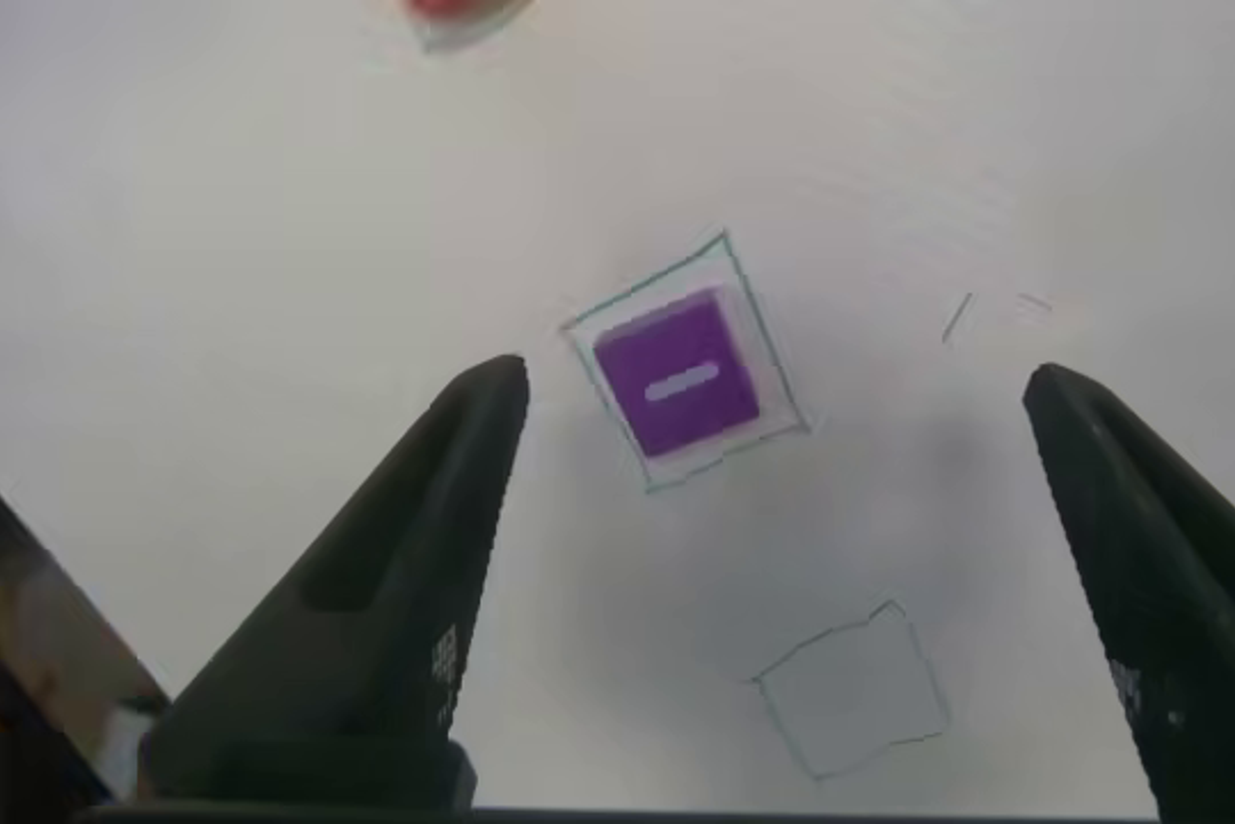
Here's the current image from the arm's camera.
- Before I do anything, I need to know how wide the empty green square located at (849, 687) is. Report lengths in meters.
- 0.049 m
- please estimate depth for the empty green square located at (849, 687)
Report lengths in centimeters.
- 21.8 cm
